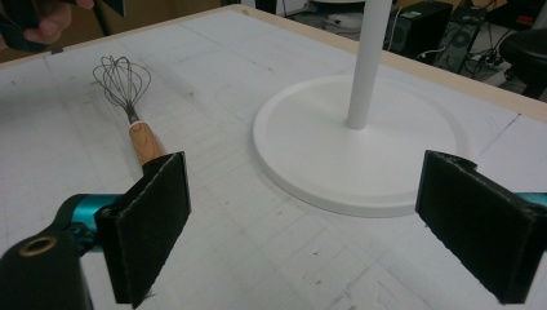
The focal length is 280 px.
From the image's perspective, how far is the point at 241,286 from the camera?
17.8 centimetres

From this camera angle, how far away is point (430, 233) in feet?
0.65

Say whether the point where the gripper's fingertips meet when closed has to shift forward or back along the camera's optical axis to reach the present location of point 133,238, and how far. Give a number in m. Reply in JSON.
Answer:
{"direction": "back", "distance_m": 0.045}

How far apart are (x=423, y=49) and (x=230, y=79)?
157.8cm

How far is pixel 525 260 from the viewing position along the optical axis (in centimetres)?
6.1

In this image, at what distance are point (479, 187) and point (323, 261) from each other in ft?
0.43

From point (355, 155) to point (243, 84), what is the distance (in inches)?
7.80

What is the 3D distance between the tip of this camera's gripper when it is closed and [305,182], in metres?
0.12

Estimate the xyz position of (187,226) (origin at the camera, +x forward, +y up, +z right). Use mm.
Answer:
(213, -55, -65)

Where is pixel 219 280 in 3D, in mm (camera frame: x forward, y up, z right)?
(181, -82, -34)

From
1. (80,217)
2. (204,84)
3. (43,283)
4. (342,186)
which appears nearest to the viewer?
(43,283)

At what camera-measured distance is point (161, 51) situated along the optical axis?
482 millimetres

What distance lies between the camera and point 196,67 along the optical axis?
42.5 centimetres

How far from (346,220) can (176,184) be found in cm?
15.3

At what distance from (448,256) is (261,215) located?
0.13 m

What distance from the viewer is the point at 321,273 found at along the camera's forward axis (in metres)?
0.18

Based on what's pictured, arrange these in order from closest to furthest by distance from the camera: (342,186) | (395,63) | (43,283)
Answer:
(43,283)
(342,186)
(395,63)

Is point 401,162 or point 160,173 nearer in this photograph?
point 160,173

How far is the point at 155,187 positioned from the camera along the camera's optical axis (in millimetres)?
77

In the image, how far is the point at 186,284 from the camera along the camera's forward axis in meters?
0.18

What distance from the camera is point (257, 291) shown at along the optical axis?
17.5 cm

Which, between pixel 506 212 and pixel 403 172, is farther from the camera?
pixel 403 172

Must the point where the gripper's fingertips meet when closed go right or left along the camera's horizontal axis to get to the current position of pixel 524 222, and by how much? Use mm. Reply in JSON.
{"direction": "right", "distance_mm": 45}

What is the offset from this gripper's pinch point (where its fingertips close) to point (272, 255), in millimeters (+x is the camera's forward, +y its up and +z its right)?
(80, -62, -9)

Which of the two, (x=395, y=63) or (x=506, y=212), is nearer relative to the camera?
(x=506, y=212)

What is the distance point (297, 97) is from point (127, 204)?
27.8 cm

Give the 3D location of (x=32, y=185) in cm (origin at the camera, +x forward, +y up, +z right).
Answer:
(25.4, -2.8, -21.9)
